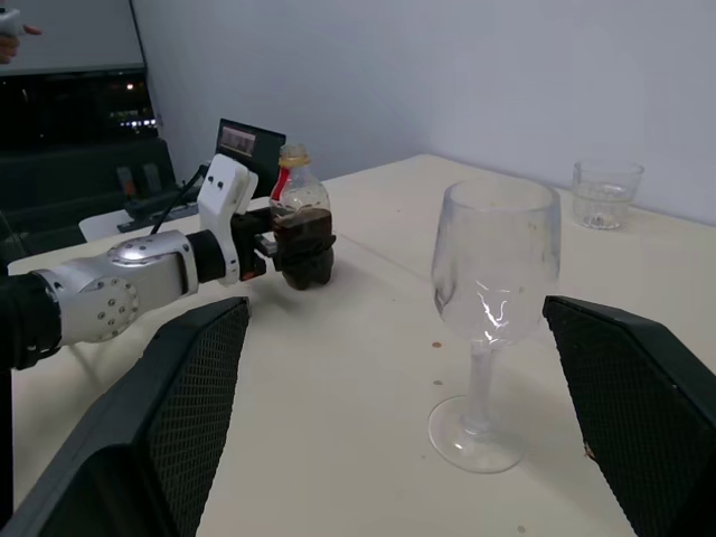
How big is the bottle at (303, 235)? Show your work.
True size ≈ 14.9 cm
Opposite edges: (294, 146), (309, 286)
Size in pixels = sqrt((309 - 294)^2 + (286 - 146)^2) = 141 px
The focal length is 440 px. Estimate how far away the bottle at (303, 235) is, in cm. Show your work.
Distance from the camera = focal length * true size / size in pixels = 440 * 14.9 / 141 = 46.5 cm
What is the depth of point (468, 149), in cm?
83.2
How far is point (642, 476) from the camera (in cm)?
6.9
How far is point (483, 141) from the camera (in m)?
0.800
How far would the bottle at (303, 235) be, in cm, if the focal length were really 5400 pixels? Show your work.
Distance from the camera = focal length * true size / size in pixels = 5400 * 14.9 / 141 = 570.6 cm
